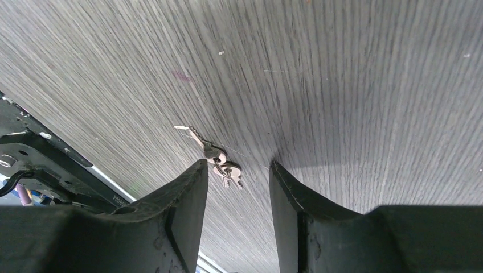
sensor-to-keys seen at (219,162) distance ... 156 millimeters
the keys seen at (219,162) horizontal offset from tool tip ... left 12 millimeters
